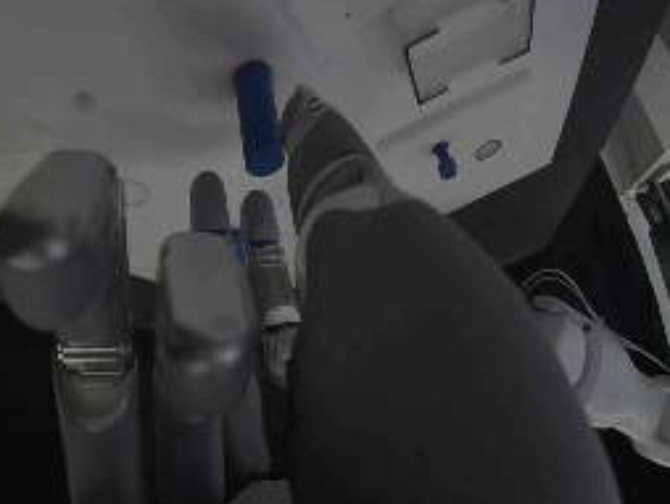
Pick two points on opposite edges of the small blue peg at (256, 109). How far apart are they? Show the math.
Real size ≈ 4.1 cm
Opposite edges: (250, 62), (265, 175)
Size in the image = sqrt((265 - 250)^2 + (175 - 62)^2) = 114 px
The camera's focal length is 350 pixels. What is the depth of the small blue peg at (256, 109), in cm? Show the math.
Distance from the camera = focal length * real size / size in the image = 350 * 4.1 / 114 = 12.6 cm
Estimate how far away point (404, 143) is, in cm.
22.7
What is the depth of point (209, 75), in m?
0.136
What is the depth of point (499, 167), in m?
0.302
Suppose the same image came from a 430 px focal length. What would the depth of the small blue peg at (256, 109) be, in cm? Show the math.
Distance from the camera = focal length * real size / size in the image = 430 * 4.1 / 114 = 15.5 cm
